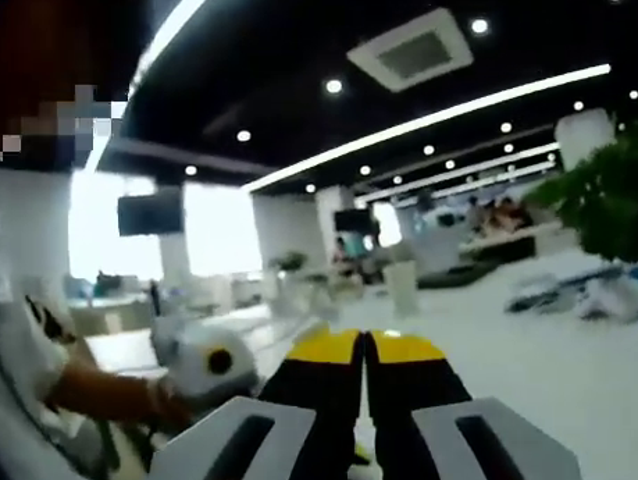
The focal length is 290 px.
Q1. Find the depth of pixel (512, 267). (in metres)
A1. 0.92 meters

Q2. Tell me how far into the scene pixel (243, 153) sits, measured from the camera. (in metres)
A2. 4.91 meters

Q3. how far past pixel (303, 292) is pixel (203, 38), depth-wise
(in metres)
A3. 1.18 meters

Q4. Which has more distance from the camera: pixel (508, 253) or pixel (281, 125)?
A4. pixel (281, 125)

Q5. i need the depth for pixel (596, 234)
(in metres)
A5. 0.29 meters

